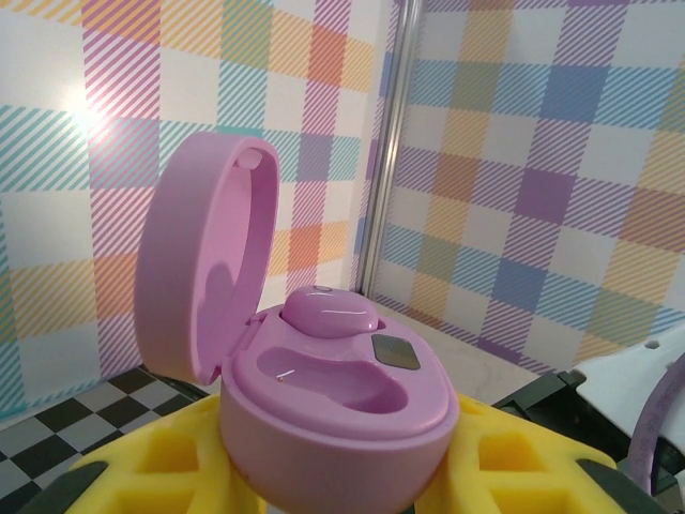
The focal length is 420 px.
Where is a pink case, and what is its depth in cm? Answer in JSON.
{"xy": [333, 418], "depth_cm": 5.4}
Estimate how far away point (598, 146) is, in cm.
69.5
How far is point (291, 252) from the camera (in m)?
0.815
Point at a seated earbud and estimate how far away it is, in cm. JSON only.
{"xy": [328, 311], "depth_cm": 8.7}
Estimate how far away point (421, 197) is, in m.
0.917
